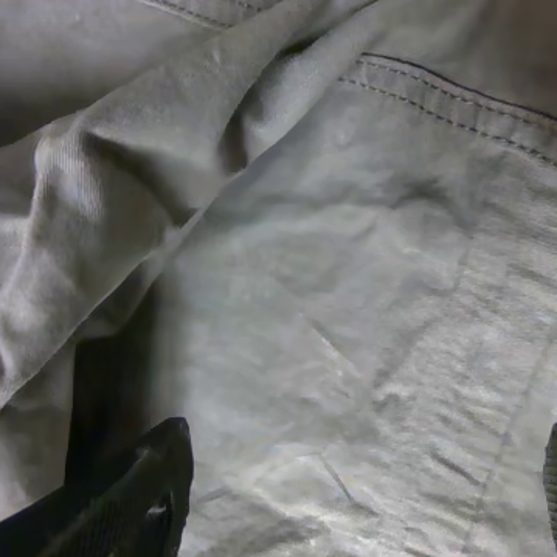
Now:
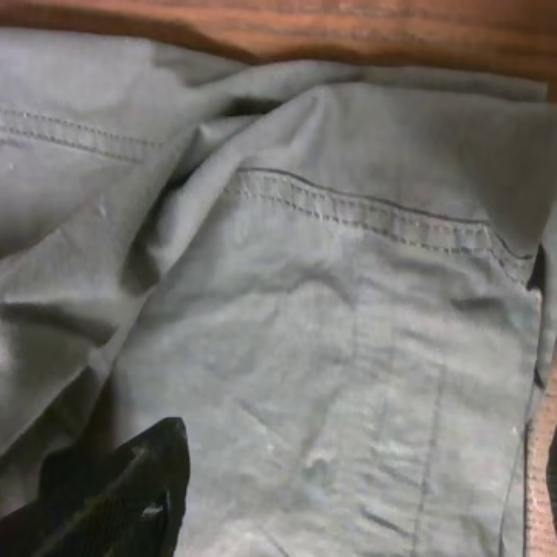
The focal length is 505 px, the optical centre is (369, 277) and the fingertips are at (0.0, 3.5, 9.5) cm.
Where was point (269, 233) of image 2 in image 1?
[380, 136]
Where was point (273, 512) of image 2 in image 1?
[334, 440]
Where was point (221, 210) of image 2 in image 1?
[328, 100]
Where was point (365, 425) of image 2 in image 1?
[452, 365]
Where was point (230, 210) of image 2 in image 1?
[339, 102]
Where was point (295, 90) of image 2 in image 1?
out of view
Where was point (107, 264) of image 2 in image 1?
[209, 123]
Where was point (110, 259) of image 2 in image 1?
[214, 118]
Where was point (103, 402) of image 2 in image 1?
[148, 303]
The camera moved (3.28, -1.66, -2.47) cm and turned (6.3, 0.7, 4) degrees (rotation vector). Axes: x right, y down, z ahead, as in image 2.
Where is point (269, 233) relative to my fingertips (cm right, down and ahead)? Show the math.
Same point in image 1: (380, 136)
Lens distortion: small
Corrected for the turn = (380, 136) rotated by (-6.3, -0.7, -4) degrees = (366, 194)
Shift in x = 366 - 269 = 97 px
Pixels from centre = 366 - 369 = -3 px
Depth = (focal length · move right - pixels from centre · move ahead) / shift = (505 · 3.28 - (-3) · (-2.47)) / 97 = (1656.4 - 7.41) / 97 = 1648.99 / 97 = 17.0 cm
Right of the camera = (x - centre x) · depth / focal length = (269 - 369) · 17.0 / 505 = -3.4 cm
Down from the camera = (y - centre y) · depth / focal length = (233 - 277) · 17.0 / 505 = -1.5 cm
Offset = (right, down, depth) - fingertips = (-3.4, -1.5, 17.0) - (0.0, 3.5, 9.5) = (-3.4, -5.0, 7.5) cm
Between the fingers? no
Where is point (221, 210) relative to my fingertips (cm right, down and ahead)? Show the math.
Same point in image 1: (328, 100)
Lens distortion: small
Corrected for the turn = (328, 100) rotated by (-6.3, -0.7, -4) degrees = (313, 163)
Shift in x = 313 - 221 = 92 px
Pixels from centre = 313 - 369 = -56 px
Depth = (focal length · move right - pixels from centre · move ahead) / shift = (505 · 3.28 - (-56) · (-2.47)) / 92 = (1656.4 - 138.32) / 92 = 1518.08 / 92 = 16.5 cm
Right of the camera = (x - centre x) · depth / focal length = (221 - 369) · 16.5 / 505 = -4.8 cm
Down from the camera = (y - centre y) · depth / focal length = (210 - 277) · 16.5 / 505 = -2.2 cm
Offset = (right, down, depth) - fingertips = (-4.8, -2.2, 16.5) - (0.0, 3.5, 9.5) = (-4.8, -5.7, 7.0) cm
Between the fingers? no
